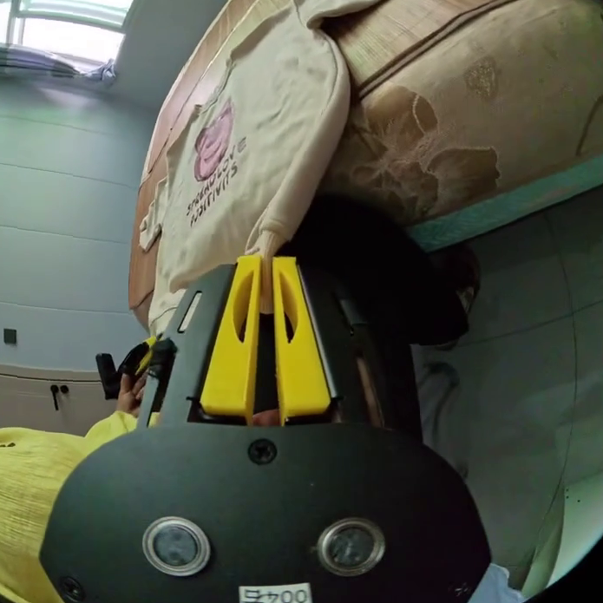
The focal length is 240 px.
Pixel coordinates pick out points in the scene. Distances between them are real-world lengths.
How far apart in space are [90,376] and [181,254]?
146.3 cm

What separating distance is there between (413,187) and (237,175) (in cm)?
24.5

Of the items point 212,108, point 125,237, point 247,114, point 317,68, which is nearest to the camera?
point 317,68

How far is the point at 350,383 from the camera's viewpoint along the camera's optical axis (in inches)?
2.76

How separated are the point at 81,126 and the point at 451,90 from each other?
2480 millimetres

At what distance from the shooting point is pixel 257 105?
11.31 inches

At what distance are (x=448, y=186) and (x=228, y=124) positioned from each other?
15.49 inches

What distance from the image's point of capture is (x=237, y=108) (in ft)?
1.09

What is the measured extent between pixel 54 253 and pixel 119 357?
86.7 centimetres

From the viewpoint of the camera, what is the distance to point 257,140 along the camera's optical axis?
0.912 feet

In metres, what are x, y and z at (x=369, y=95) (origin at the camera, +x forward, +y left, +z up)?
(0.164, -0.068, 0.180)

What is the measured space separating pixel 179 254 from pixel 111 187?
170.4 cm

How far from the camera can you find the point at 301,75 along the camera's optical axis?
0.21 meters

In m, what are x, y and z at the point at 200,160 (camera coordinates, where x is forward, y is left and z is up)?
(0.433, 0.213, 0.301)

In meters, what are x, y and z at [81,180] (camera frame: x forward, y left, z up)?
(1.174, 1.648, 0.877)

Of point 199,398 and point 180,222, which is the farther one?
point 180,222

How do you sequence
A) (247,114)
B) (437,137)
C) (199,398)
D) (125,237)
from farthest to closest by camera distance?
(125,237)
(247,114)
(437,137)
(199,398)

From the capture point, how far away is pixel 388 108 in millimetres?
154

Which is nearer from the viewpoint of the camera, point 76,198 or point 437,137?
point 437,137

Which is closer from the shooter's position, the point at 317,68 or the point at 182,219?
the point at 317,68

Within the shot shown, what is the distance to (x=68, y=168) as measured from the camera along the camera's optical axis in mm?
1070

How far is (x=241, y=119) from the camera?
1.045ft

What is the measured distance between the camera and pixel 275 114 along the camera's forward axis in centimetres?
25.3
